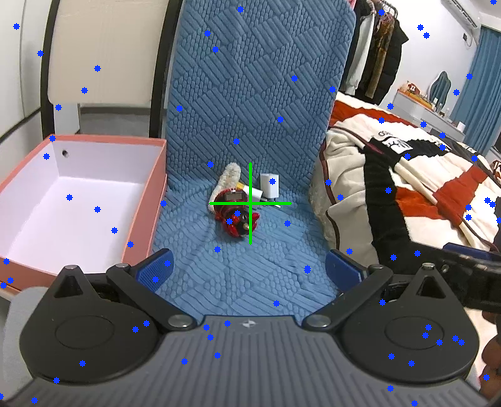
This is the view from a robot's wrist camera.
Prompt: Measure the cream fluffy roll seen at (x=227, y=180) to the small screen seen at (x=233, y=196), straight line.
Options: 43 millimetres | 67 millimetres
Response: 67 millimetres

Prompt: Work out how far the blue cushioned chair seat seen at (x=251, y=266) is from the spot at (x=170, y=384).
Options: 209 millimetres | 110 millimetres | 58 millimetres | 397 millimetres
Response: 397 millimetres

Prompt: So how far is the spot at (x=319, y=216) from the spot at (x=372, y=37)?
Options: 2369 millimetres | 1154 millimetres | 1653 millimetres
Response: 1653 millimetres

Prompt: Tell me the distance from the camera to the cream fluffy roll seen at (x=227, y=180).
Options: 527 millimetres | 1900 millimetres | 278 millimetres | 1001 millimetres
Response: 527 millimetres

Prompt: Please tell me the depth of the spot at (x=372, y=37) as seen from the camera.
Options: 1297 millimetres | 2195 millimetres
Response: 1297 millimetres

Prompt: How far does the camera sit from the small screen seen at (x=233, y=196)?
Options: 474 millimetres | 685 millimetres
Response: 474 millimetres

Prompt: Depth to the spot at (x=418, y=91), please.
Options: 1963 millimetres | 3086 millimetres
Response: 1963 millimetres

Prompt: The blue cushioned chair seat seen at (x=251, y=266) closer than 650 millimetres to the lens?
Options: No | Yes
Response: Yes

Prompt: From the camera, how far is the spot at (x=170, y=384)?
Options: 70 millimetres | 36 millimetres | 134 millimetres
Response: 36 millimetres

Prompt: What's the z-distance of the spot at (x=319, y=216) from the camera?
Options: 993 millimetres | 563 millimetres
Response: 563 millimetres

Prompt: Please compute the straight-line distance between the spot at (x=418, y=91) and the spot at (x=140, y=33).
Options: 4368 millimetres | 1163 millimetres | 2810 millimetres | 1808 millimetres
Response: 2810 millimetres

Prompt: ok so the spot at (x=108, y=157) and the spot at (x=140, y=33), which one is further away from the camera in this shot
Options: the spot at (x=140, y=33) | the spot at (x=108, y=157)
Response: the spot at (x=108, y=157)

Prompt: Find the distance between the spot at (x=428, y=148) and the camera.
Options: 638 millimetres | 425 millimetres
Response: 638 millimetres

